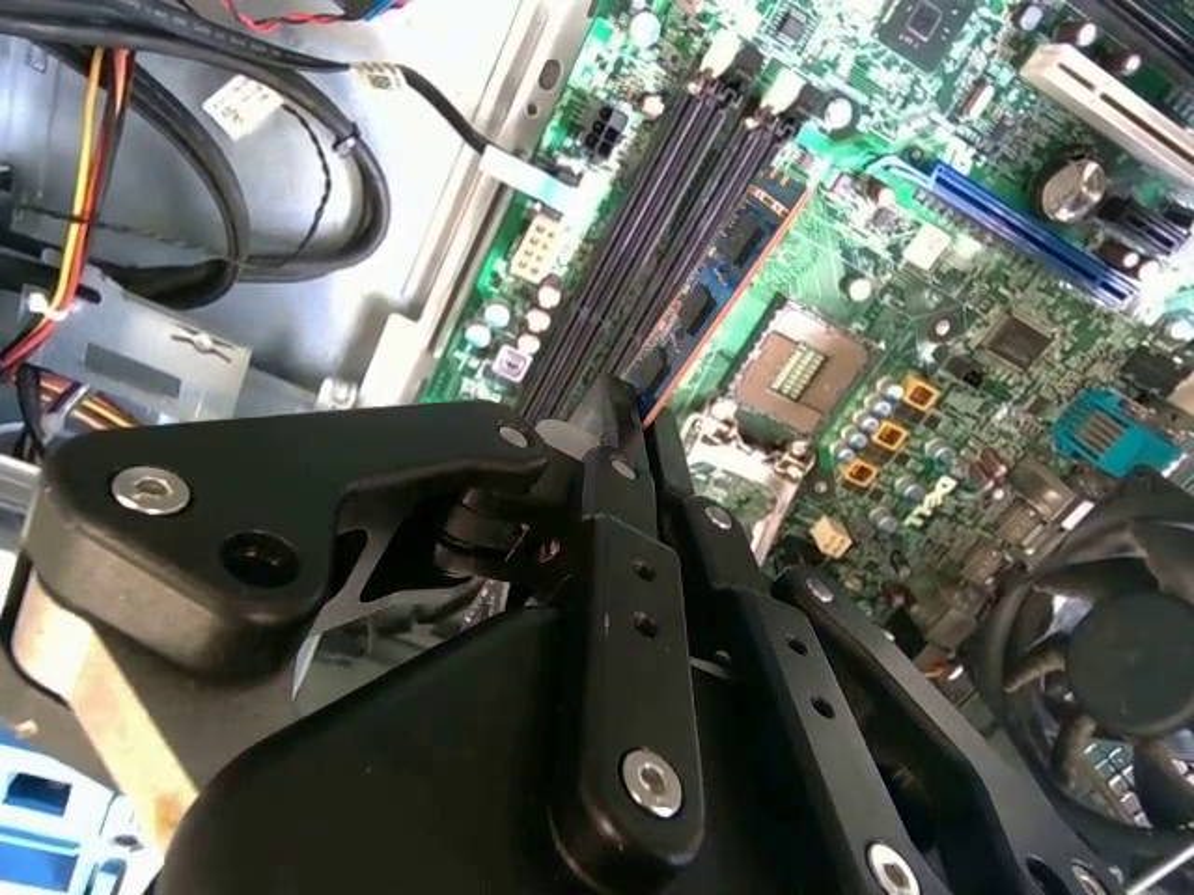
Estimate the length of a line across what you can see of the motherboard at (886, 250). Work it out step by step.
Physical size ≈ 23.6 cm
Edge pixels: (559, 101), (1181, 384)
Apparent size = √((1181 − 559)² + (384 − 101)²) = 683 px
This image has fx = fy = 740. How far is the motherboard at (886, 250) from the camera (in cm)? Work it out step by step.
Distance from the camera = focal length × physical size / apparent size = 740 × 23.6 / 683 = 25.6 cm
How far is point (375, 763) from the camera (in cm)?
6.0
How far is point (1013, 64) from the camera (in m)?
0.226
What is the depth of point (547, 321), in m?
0.247
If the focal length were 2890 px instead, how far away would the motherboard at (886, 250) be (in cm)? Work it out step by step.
Distance from the camera = focal length × physical size / apparent size = 2890 × 23.6 / 683 = 99.9 cm
